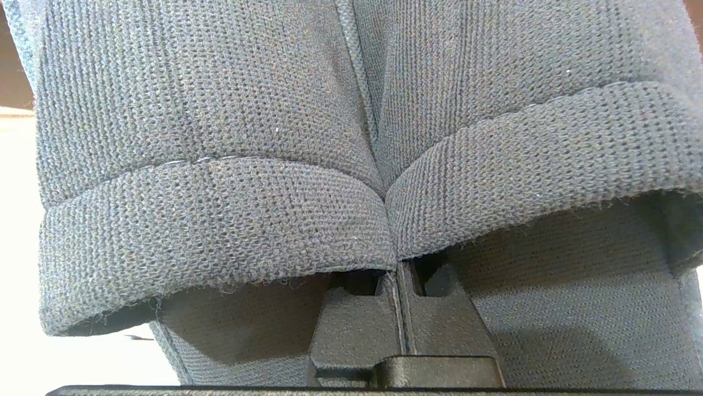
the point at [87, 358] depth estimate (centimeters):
63.7
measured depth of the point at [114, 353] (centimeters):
63.9
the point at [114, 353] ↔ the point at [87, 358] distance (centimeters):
4.9
